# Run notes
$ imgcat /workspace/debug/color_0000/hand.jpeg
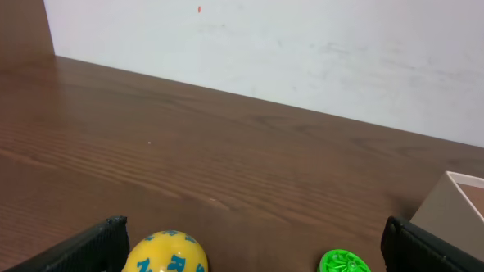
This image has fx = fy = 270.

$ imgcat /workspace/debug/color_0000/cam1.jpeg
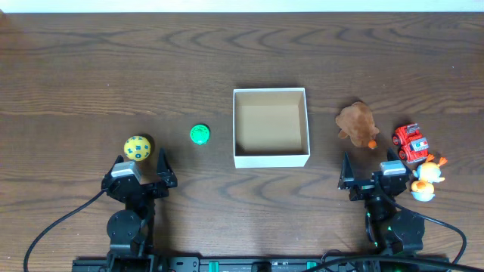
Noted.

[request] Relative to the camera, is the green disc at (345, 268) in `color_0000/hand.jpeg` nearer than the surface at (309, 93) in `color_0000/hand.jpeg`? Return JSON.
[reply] {"value": true}
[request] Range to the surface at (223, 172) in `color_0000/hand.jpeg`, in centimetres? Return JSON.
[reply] {"value_cm": 38.3}
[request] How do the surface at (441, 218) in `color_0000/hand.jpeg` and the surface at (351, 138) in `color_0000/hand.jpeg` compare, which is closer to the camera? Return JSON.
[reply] {"value": "surface at (441, 218) in `color_0000/hand.jpeg`"}
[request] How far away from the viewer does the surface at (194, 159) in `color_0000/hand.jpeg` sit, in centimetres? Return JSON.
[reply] {"value_cm": 39.9}
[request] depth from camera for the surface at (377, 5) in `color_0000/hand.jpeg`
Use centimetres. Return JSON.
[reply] {"value_cm": 47.9}
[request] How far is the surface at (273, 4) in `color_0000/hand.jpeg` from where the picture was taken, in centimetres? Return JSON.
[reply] {"value_cm": 51.0}
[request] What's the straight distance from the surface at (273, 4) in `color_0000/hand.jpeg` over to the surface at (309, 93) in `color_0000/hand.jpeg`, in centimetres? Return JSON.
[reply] {"value_cm": 19.9}
